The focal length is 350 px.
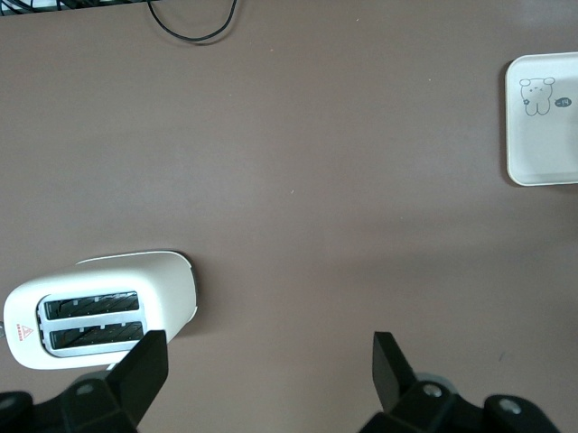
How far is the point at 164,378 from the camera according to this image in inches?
5.79

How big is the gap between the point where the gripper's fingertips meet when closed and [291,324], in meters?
0.476

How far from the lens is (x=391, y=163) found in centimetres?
60.6

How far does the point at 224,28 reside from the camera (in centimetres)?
59.3

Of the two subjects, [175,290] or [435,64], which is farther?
[435,64]

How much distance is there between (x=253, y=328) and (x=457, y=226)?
40.3 cm

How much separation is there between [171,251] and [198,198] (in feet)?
0.344

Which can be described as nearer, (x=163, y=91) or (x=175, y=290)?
(x=175, y=290)

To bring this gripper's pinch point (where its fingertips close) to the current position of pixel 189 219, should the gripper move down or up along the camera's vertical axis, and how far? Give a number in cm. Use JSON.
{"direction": "up", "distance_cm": 6.4}

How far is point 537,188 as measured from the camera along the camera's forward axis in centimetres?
60.7

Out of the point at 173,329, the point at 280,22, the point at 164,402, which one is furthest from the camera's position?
the point at 164,402

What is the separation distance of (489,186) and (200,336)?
0.576 metres

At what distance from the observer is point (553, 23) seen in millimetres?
590

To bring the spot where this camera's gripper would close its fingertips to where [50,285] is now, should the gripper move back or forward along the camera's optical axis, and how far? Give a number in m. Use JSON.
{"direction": "forward", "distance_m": 0.301}

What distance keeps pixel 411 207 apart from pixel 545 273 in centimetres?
26.8

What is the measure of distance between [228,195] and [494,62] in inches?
20.16

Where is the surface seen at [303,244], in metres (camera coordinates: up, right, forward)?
(-0.043, 0.021, 0.616)

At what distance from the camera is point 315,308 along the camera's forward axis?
62.2cm

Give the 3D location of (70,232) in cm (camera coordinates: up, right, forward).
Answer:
(-2.1, -39.2, 61.6)

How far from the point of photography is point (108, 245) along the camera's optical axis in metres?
0.617

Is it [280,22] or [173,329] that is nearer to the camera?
[173,329]

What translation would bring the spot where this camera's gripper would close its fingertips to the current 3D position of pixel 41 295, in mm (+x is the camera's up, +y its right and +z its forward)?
(-38, -322, 298)

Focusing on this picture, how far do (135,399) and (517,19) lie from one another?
2.487 feet

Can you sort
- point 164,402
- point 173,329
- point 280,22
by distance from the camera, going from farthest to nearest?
point 164,402, point 280,22, point 173,329

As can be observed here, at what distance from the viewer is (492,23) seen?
0.591 metres

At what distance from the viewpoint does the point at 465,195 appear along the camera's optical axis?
60.9 cm

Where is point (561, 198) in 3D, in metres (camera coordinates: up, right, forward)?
(0.038, 0.472, 0.608)
